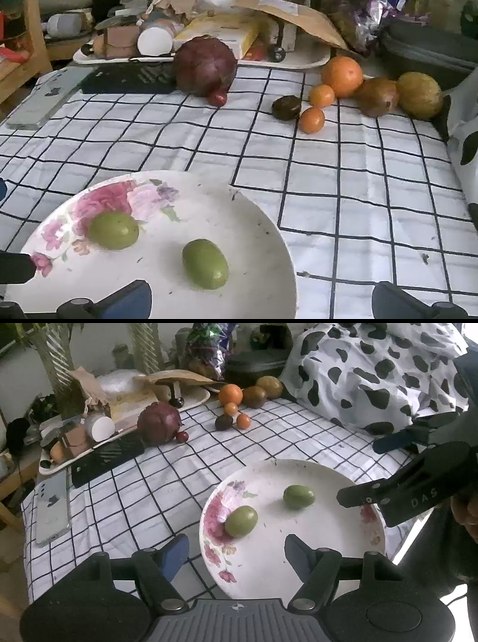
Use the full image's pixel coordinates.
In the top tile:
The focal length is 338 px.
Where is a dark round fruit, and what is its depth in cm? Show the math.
Location: (286, 108)
Opposite edges: (270, 108), (301, 108)
Size in pixels = 301 - 270 = 31 px
Actual size: about 3.4 cm
Depth = focal length * actual size / size in pixels = 338 * 3.4 / 31 = 37.1 cm
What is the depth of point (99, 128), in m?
0.357
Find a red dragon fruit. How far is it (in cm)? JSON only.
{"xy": [204, 72], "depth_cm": 35.9}
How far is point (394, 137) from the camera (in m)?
0.349
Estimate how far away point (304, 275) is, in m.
0.237
